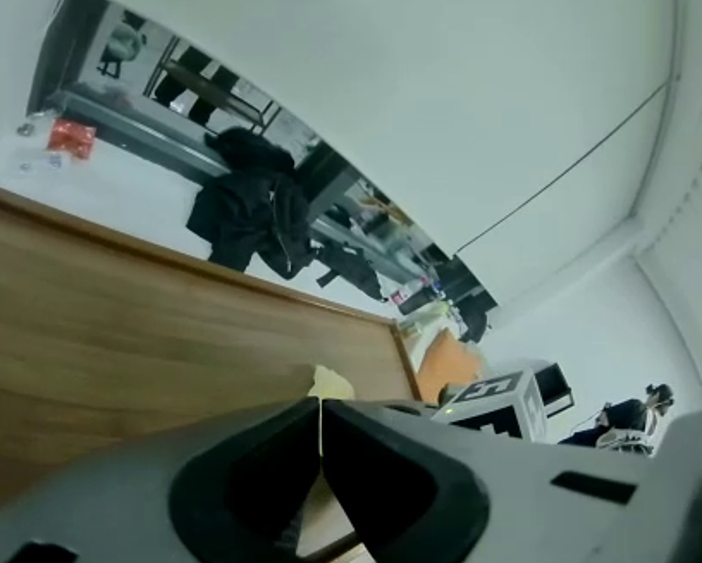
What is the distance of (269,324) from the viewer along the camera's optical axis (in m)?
0.271

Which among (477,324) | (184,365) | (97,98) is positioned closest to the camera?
(184,365)

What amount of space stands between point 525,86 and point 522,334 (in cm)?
270.9

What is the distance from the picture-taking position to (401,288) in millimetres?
1324

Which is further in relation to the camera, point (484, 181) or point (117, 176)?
point (484, 181)

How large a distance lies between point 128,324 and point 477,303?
2.856 m

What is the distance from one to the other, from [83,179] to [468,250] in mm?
1636

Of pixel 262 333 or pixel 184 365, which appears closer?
pixel 184 365

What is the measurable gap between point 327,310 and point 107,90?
1065mm

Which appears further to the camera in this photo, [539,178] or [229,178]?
[539,178]

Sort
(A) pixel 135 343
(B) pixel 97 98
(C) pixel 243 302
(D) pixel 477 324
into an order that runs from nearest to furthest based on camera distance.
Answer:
(A) pixel 135 343 → (C) pixel 243 302 → (B) pixel 97 98 → (D) pixel 477 324

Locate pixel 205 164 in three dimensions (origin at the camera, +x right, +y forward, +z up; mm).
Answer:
(-460, 710, 381)

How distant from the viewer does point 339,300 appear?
100.9 cm

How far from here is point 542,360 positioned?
108.94 inches

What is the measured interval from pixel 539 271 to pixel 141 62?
3.244 metres

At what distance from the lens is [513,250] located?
5.280 ft

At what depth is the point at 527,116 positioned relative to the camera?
0.771m

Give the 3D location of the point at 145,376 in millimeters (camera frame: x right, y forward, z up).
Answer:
(-149, 150, -72)

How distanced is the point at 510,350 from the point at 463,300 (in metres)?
1.048

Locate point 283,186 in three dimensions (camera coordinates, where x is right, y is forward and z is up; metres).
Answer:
(-0.209, 0.766, 0.299)

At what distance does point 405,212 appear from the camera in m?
1.006

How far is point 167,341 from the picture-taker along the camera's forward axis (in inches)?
6.92

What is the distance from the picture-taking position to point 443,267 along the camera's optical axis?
230.1 centimetres
